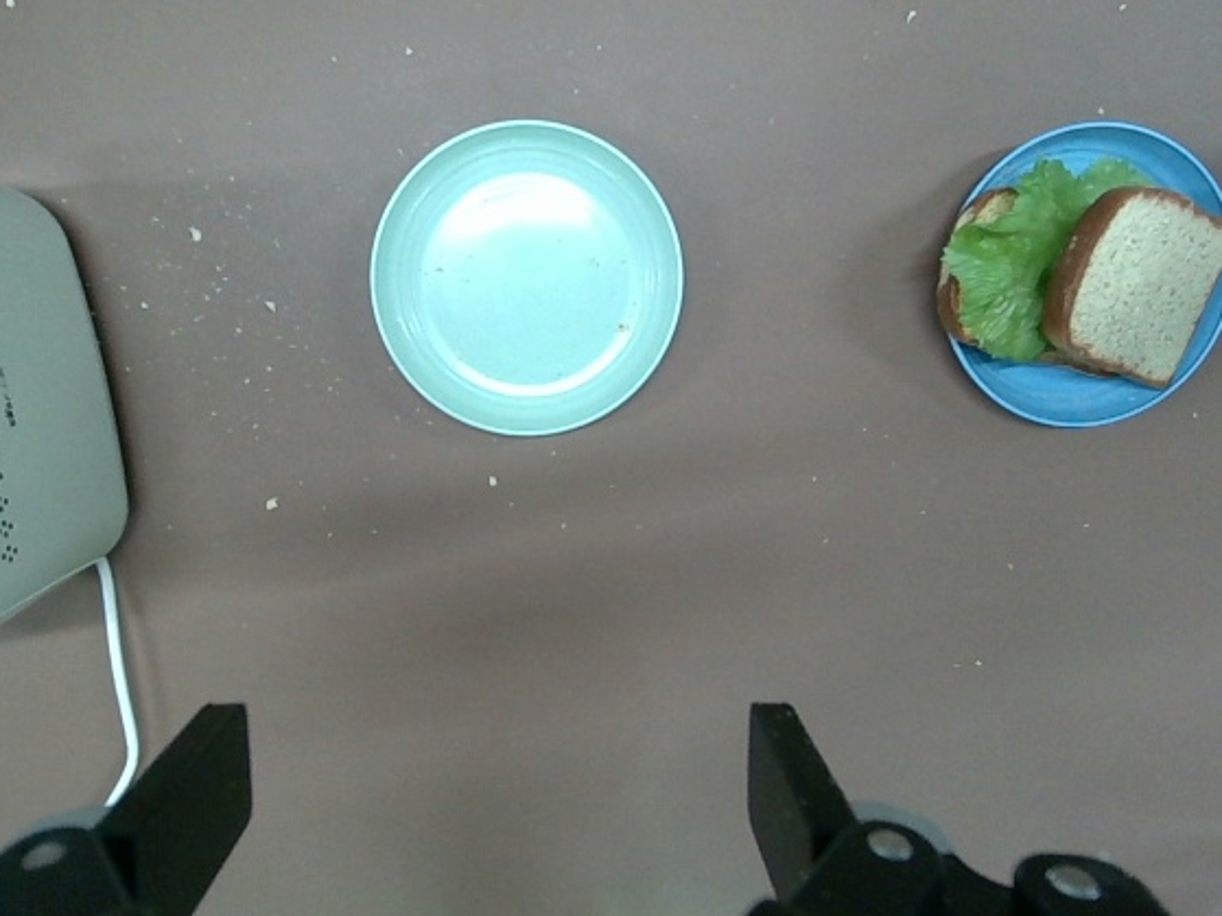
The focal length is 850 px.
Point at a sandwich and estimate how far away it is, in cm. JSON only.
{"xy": [1144, 278], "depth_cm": 50.5}
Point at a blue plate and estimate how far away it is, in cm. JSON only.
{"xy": [1091, 405], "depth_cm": 56.9}
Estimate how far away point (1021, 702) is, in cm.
61.5
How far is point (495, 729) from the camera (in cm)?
60.5
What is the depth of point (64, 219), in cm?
54.3
